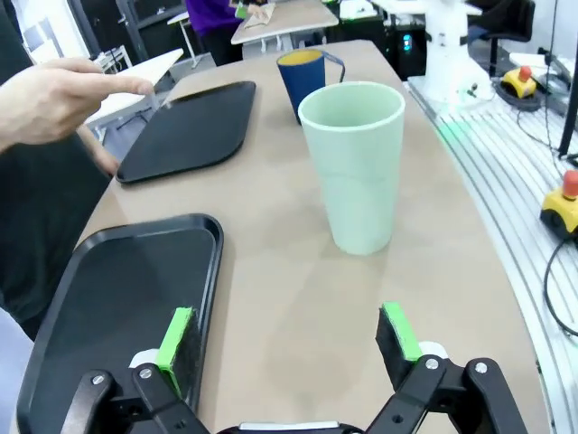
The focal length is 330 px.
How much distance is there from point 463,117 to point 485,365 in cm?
80.9

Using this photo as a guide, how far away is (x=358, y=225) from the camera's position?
30.6 cm

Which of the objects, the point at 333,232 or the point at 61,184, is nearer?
the point at 333,232

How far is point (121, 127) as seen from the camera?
10.668ft

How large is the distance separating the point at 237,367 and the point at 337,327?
0.328 feet

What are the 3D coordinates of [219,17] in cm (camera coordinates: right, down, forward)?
(-44.4, -133.0, 180.4)

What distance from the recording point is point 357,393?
9.50 inches

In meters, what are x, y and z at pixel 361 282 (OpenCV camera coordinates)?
(0.073, 0.059, 0.317)

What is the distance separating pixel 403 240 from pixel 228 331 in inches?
8.18

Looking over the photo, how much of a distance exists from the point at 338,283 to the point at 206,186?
0.267m

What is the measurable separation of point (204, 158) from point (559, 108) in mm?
958

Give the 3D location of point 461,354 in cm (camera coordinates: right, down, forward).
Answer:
(15.0, 11.4, 23.9)

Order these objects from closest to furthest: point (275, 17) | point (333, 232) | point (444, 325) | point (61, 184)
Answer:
1. point (444, 325)
2. point (333, 232)
3. point (61, 184)
4. point (275, 17)

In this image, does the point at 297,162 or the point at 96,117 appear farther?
the point at 96,117

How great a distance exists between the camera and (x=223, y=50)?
6.479 feet

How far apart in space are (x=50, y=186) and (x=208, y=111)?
0.374 m

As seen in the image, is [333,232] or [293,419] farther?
[333,232]

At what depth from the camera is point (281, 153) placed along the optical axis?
1.662 feet

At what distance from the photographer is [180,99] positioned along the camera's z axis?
768mm

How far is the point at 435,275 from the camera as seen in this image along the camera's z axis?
302 millimetres

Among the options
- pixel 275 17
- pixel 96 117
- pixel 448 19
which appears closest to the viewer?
pixel 448 19

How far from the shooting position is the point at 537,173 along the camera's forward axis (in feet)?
1.791

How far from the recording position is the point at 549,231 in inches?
17.77
